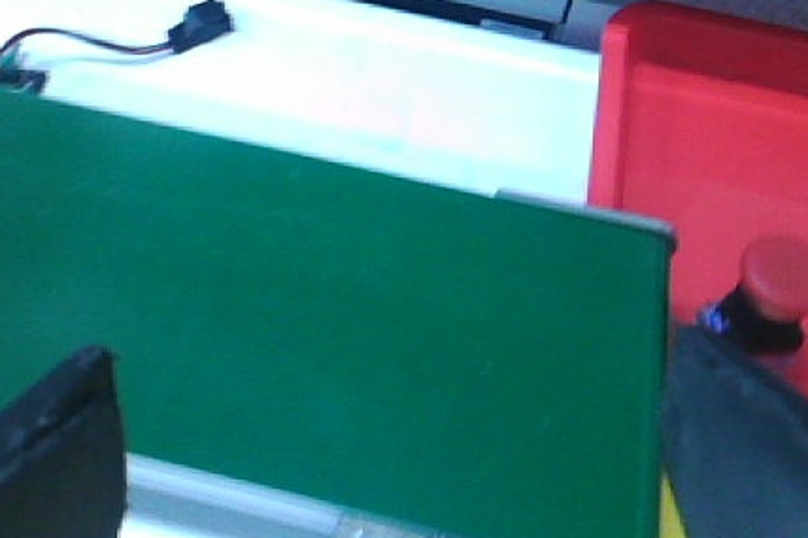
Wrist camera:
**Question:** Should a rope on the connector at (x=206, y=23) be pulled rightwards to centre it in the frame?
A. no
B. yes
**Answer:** B.

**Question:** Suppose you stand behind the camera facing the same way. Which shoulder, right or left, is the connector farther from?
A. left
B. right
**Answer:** B.

